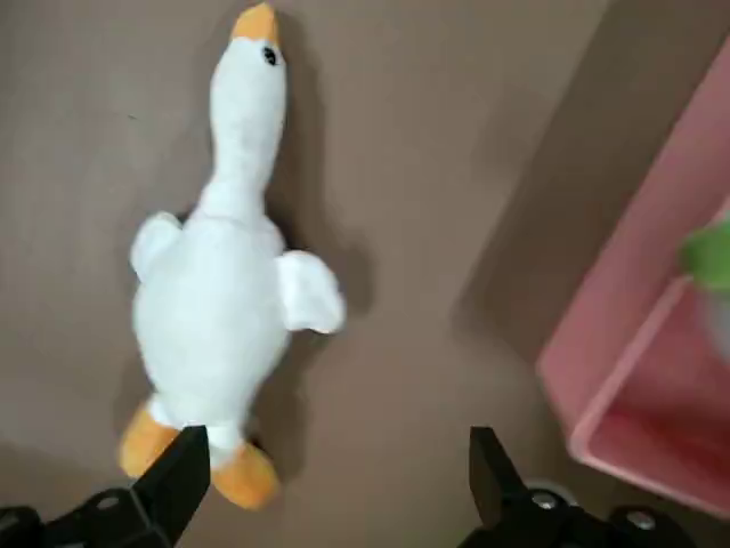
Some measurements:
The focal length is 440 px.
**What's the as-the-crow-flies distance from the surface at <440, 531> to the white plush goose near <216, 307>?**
30.3 cm

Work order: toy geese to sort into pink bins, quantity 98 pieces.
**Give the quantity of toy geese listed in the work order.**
98 pieces

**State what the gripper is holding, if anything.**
The gripper is open and isn't holding anything.

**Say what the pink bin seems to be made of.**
Hard plastic

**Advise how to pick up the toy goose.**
Grip it gently around the middle of its body, rather than pulling on a wing or foot.

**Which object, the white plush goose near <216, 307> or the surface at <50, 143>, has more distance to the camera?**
the surface at <50, 143>

